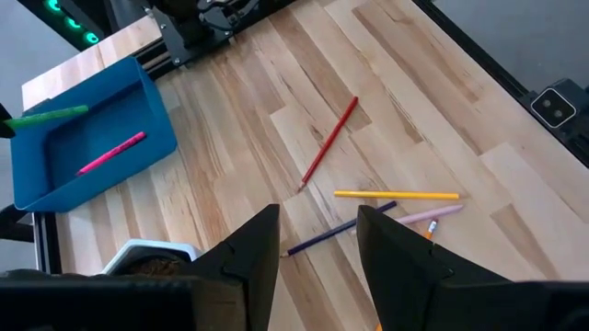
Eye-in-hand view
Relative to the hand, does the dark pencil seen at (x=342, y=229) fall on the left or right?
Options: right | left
right
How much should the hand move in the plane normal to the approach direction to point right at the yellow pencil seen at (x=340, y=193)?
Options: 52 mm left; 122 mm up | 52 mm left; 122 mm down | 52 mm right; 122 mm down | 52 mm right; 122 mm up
52 mm right; 122 mm down
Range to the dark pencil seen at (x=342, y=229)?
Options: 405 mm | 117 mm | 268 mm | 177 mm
405 mm
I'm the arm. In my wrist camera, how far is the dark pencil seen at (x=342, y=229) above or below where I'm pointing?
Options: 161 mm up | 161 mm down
161 mm down
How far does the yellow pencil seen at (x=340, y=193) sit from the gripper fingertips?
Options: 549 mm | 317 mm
317 mm
